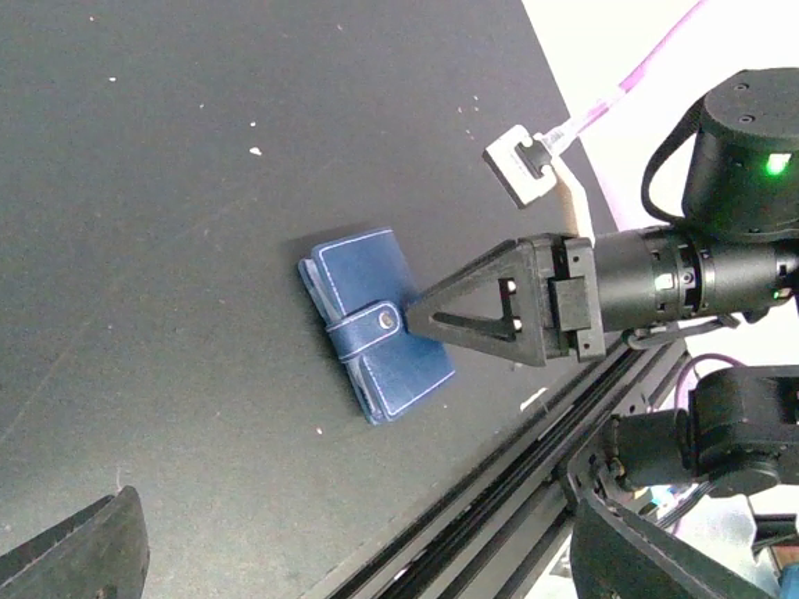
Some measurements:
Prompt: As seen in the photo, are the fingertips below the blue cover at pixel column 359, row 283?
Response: yes

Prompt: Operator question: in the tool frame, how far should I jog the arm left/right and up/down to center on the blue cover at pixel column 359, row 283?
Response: 2 millimeters left; 33 millimeters down

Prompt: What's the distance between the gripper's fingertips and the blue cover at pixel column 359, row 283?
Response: 219 millimeters

